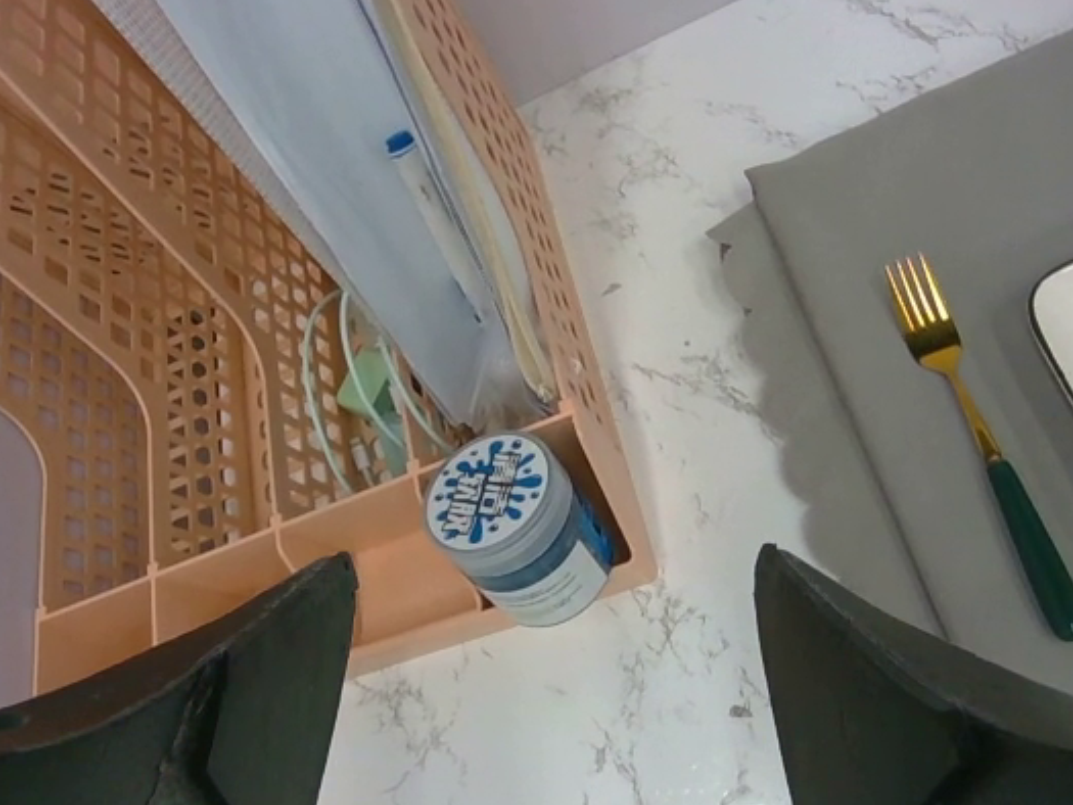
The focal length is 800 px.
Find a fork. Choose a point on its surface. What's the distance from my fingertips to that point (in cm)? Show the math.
Where the fingertips would meet: at (552, 572), depth: about 14.9 cm
Fork: at (924, 317), depth: about 39.3 cm
Ahead = object depth - fingertip depth = 39.3 - 14.9 = 24.4 cm
Right of the fingertips: about 18.1 cm
Down from the fingertips: about -9.5 cm
Total distance = sqrt(ahead^2 + right^2 + down^2) = sqrt(24.4^2 + 18.1^2 + (-9.5)^2) = 31.8 cm
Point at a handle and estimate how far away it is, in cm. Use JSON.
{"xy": [1055, 593], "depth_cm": 33.4}
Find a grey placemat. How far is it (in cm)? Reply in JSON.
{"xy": [1061, 152], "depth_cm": 39.9}
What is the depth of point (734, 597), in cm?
39.6
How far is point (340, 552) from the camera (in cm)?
43.8
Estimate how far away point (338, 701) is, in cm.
13.8
